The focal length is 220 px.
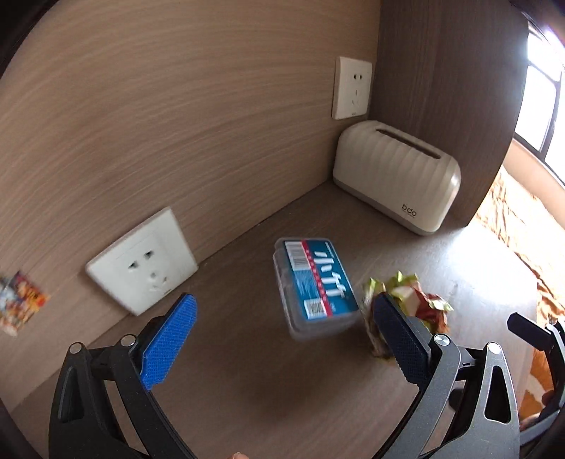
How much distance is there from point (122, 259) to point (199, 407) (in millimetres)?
134

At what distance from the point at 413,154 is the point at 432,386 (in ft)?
0.799

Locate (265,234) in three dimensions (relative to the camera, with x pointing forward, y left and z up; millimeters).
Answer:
(250, 20, 2)

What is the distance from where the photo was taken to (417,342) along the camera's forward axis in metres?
0.065

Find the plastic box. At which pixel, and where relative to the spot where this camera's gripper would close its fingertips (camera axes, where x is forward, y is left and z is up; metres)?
[315,285], offset (0.032, -0.025, -0.003)

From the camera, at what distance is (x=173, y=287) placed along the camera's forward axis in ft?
0.641

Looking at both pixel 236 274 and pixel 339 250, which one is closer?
pixel 236 274

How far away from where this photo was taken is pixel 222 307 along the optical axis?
19.0 centimetres

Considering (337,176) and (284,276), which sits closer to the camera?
(284,276)

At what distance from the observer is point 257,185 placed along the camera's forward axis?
0.726 ft

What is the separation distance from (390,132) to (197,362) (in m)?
0.349

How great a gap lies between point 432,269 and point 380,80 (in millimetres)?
285

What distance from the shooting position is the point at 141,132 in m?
0.108

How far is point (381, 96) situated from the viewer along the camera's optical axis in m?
0.264

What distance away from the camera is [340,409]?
12.7 centimetres

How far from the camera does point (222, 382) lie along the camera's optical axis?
5.62 inches

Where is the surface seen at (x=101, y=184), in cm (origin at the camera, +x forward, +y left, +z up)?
(10.4, 12.0, 3.5)

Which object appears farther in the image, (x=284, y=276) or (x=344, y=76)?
(x=344, y=76)
